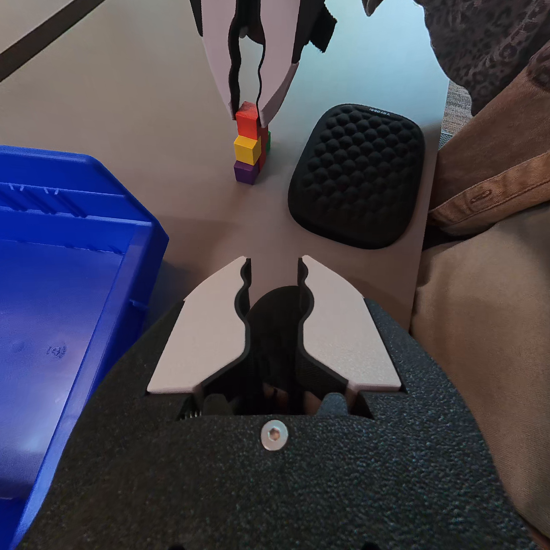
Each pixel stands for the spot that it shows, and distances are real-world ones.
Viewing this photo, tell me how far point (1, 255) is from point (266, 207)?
0.828 feet

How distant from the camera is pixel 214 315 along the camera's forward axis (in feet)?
0.286

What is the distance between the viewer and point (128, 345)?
0.158 meters

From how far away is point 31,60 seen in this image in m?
0.325

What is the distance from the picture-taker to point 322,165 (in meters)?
0.240

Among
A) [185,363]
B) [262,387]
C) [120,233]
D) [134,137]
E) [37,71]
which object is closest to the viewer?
[185,363]

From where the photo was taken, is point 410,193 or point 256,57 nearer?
point 410,193

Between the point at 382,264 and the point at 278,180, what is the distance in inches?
5.59

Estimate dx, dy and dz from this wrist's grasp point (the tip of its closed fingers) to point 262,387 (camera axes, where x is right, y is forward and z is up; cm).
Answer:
(-0.9, 2.2, -9.0)

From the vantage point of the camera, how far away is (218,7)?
0.517 feet

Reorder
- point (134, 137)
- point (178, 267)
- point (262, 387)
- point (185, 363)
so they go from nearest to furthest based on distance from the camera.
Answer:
point (185, 363) < point (262, 387) < point (178, 267) < point (134, 137)

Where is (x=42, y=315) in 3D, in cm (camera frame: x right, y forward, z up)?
(-19.7, 19.6, -3.4)

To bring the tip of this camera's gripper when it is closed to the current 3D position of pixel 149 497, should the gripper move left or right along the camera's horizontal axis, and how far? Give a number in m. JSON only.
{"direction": "left", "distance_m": 0.022}

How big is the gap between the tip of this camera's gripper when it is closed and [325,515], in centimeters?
11.6

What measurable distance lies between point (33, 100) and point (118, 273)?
32.9 cm

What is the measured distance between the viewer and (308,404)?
16.2 cm

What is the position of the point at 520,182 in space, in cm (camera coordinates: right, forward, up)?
(20.5, 19.3, 7.7)

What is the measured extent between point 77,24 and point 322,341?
594 millimetres

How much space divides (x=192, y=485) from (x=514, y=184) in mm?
293

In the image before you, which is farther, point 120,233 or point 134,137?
point 134,137

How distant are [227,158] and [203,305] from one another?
22.9cm

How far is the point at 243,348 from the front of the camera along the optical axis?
7.4 centimetres

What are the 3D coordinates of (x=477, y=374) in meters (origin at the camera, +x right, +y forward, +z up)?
(0.149, 0.169, -0.073)

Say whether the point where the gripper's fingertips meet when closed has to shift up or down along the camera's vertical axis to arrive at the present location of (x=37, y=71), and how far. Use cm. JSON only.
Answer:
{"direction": "up", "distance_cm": 26.9}

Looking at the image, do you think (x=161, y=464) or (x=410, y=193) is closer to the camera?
(x=161, y=464)

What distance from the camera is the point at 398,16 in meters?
0.383

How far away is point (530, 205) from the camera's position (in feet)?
0.646
